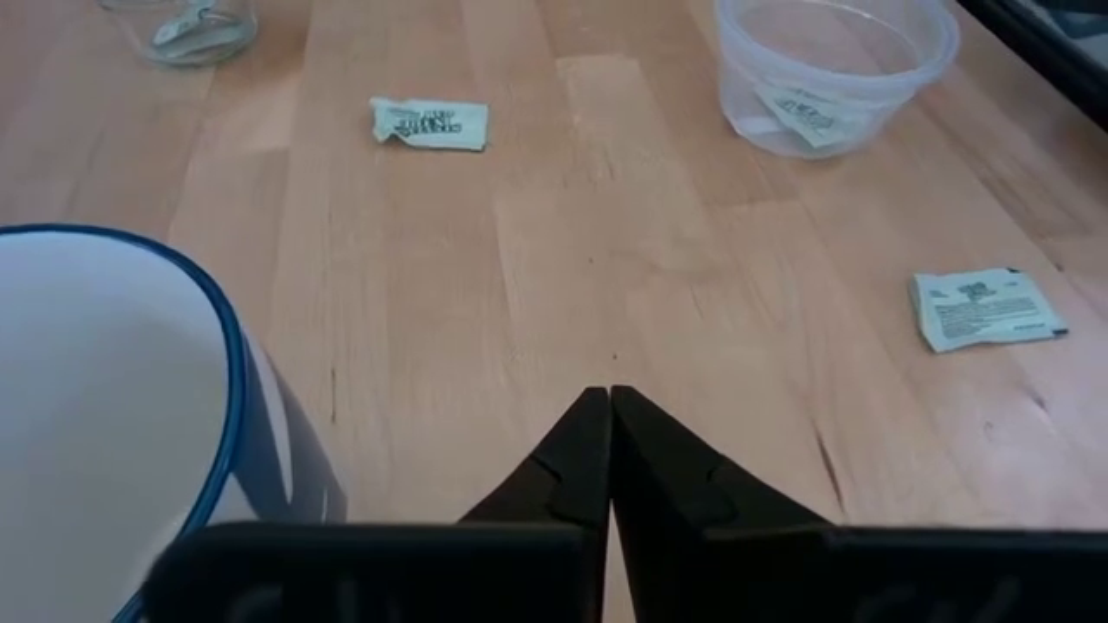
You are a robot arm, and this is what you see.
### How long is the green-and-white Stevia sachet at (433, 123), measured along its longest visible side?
It comes to about 5.5 centimetres.

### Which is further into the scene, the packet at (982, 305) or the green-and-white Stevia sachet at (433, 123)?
The green-and-white Stevia sachet is the more distant one.

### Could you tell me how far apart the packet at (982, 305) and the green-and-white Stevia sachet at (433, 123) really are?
Roughly 25.8 centimetres.

